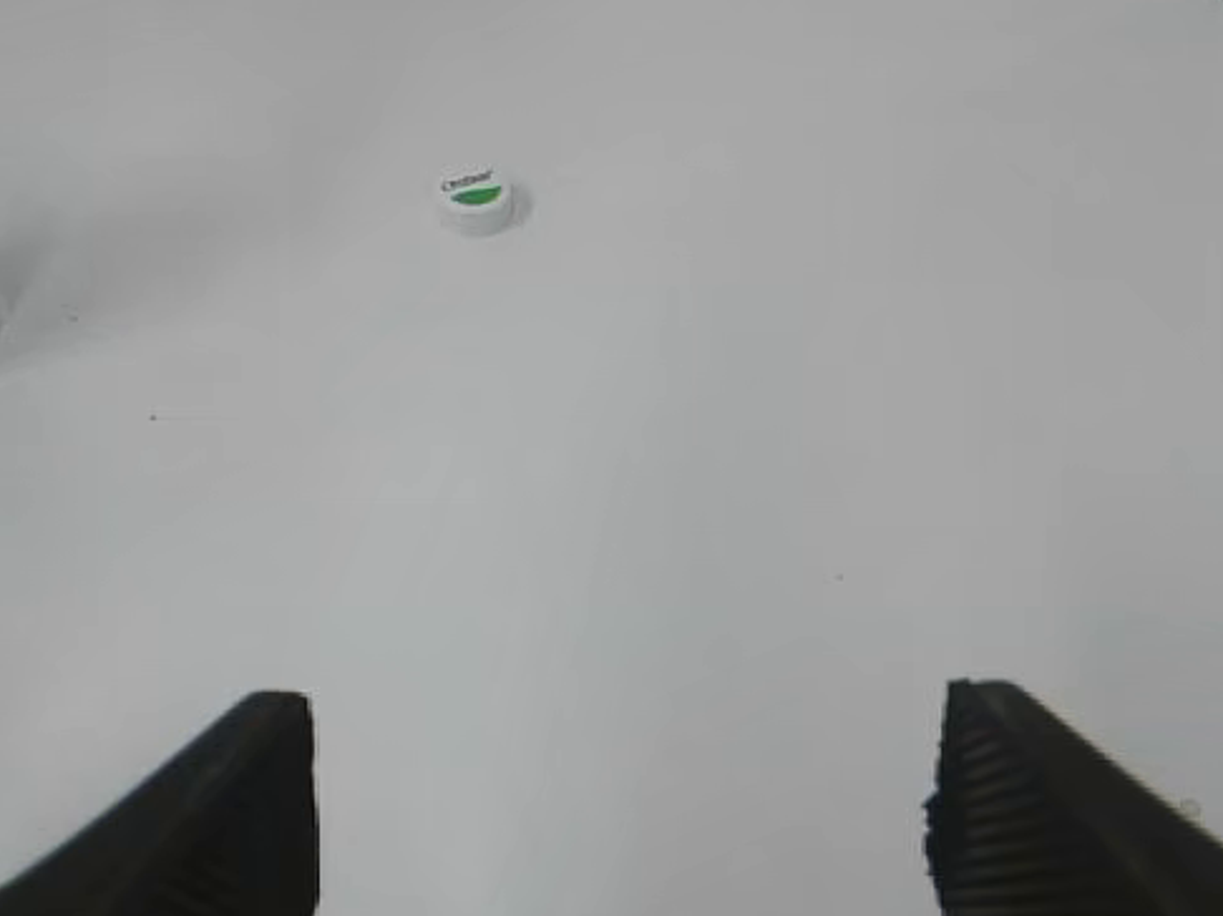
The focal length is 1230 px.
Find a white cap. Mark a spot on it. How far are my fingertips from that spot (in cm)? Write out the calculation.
Where the fingertips would meet: pixel (636, 778), depth ≈ 12.1 cm
White cap: pixel (476, 195), depth ≈ 49.7 cm
Forward = object depth − fingertip depth = 49.7 − 12.1 = 37.6 cm
Right of the fingertips ≈ -6.8 cm
Down from the fingertips ≈ -15.6 cm
Distance = √(forward² + right² + down²) = √(37.6² + (-6.8)² + (-15.6)²) = 41.3 cm
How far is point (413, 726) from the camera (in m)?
0.37
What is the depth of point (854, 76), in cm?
59.1
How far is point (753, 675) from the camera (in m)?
0.40
